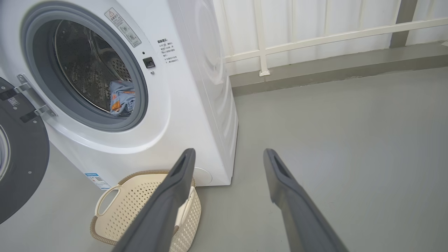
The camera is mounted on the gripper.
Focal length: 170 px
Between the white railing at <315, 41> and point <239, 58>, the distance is 44 cm.
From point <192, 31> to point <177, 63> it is 9 cm.
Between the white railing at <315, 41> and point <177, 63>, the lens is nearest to point <177, 63>.
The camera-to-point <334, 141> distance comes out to 61 cm.
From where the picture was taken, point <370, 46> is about 100 cm away.
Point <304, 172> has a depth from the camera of 55 cm.
